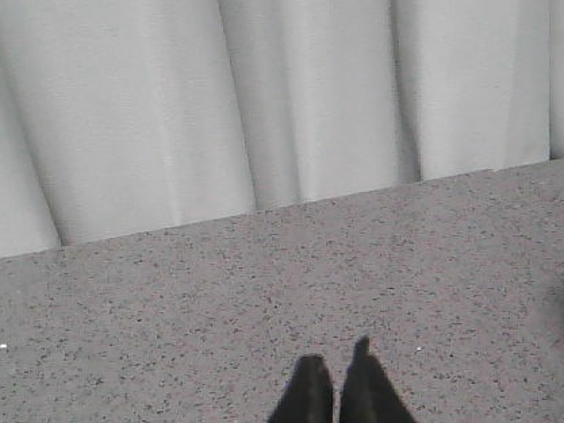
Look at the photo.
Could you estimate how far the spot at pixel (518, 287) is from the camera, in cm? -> It's about 46.4 centimetres away.
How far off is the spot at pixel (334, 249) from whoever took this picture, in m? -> Estimated at 0.520 metres.
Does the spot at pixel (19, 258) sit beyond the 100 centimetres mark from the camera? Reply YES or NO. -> NO
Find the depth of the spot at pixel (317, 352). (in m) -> 0.426 metres, roughly.
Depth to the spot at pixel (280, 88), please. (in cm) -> That's 54.2 centimetres.
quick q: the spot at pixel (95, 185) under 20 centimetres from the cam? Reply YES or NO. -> NO
